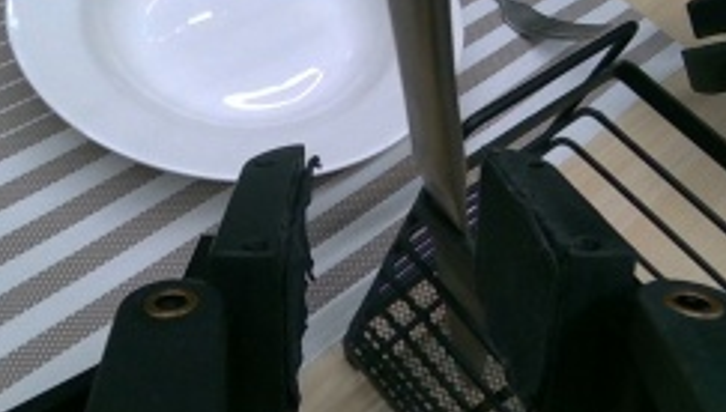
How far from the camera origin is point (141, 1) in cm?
31.9

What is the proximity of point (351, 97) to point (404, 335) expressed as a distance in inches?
4.55

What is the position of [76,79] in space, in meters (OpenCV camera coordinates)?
(-0.121, -0.053, 0.265)

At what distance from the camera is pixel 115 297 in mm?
254

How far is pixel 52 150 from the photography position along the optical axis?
28.0 centimetres

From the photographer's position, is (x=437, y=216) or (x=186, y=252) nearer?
(x=437, y=216)

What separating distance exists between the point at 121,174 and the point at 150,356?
237 millimetres

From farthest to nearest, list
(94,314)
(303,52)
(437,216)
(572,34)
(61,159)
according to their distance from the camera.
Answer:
1. (572,34)
2. (303,52)
3. (61,159)
4. (94,314)
5. (437,216)

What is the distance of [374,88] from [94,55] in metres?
0.127

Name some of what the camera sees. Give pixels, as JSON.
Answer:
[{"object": "knife", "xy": [416, 4]}]

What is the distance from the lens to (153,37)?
311mm

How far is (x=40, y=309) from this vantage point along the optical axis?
0.246m

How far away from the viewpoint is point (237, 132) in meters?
0.276

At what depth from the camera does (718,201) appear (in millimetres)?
333

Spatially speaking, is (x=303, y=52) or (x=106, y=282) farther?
(x=303, y=52)

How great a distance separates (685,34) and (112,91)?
0.334m

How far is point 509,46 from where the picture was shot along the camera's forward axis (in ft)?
1.195

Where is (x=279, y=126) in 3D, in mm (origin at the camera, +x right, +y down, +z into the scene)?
(-37, -35, 287)
